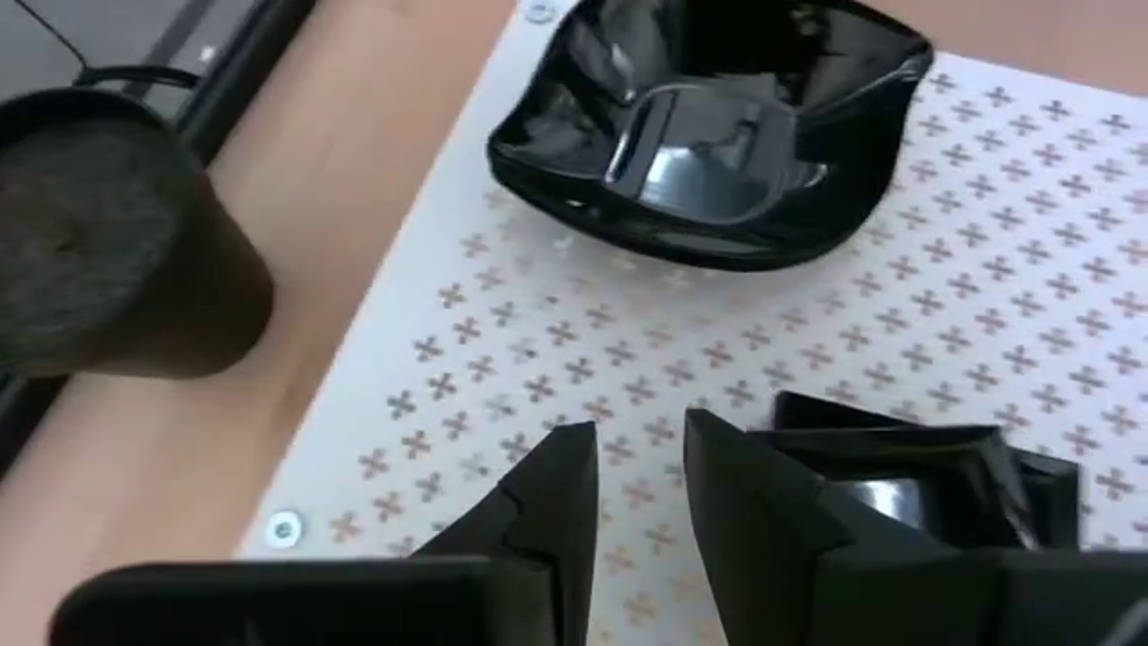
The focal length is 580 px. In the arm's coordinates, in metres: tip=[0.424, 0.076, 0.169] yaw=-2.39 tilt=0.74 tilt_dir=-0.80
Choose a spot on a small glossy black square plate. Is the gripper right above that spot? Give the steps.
Small glossy black square plate: pixel (933, 478)
Spot straight below the gripper: (624, 460)
Error right in the picture ≈ 0.068 m
Error up in the picture ≈ -0.006 m
Picture right, in the arm's axes = (cos(yaw), sin(yaw)) = (cos(-2.39), sin(-2.39)) = (-0.731, -0.683)
Picture up, in the arm's axes = (-sin(yaw), cos(yaw)) = (0.683, -0.731)
Move = error right × picture right + error up × picture up = 0.068 × (-0.731, -0.683) + (-0.006) × (0.683, -0.731) = (-0.054, -0.042) m
Target = tip + move = (0.424, 0.076) + (-0.054, -0.042) = (0.370, 0.034) m
Length of the move = √((-0.054)² + (-0.042)²) = 0.068 m
Lined up (within 0.02 m)? 0.068 ≥ 0.02, so no
